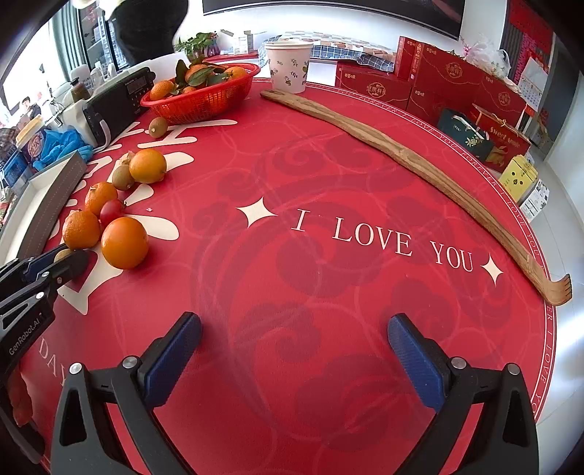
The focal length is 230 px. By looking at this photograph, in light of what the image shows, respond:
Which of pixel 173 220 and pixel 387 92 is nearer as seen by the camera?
pixel 173 220

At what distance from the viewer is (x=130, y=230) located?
0.366ft

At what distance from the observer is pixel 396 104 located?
966 mm

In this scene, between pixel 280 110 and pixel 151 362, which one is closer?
pixel 151 362

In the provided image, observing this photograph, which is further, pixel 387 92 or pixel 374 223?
pixel 387 92

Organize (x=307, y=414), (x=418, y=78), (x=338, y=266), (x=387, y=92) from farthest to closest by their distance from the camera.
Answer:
1. (x=387, y=92)
2. (x=418, y=78)
3. (x=338, y=266)
4. (x=307, y=414)

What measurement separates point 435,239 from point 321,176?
4.01 inches

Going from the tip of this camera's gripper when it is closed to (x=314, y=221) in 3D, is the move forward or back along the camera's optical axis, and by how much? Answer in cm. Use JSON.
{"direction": "forward", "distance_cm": 1.9}

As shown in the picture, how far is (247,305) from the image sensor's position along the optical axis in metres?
0.118

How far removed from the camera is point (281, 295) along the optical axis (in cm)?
12.1

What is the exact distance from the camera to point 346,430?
0.269 ft

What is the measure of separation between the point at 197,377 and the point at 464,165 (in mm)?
324

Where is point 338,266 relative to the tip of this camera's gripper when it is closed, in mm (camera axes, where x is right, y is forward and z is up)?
(25, 1, 27)

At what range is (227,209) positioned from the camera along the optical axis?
15.3 cm

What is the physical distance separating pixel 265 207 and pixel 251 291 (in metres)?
0.061

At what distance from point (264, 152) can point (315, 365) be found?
0.174 meters

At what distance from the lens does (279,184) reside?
167 mm

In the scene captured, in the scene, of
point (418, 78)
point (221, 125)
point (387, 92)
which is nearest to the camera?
point (221, 125)

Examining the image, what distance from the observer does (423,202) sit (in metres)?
0.161

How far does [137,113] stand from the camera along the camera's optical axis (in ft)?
0.882

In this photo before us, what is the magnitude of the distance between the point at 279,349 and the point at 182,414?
6.6 cm

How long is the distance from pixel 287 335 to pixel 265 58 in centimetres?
155.1

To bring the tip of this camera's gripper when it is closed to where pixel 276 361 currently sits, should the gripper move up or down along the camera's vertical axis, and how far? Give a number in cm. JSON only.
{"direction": "down", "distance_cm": 1.9}

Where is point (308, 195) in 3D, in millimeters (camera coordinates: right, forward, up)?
(11, 161, 40)

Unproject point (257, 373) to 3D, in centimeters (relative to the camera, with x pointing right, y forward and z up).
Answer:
(-1.8, 9.9, -6.1)

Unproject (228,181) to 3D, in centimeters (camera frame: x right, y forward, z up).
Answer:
(-5.3, 17.0, 5.5)

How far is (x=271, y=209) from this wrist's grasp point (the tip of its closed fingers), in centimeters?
7.1
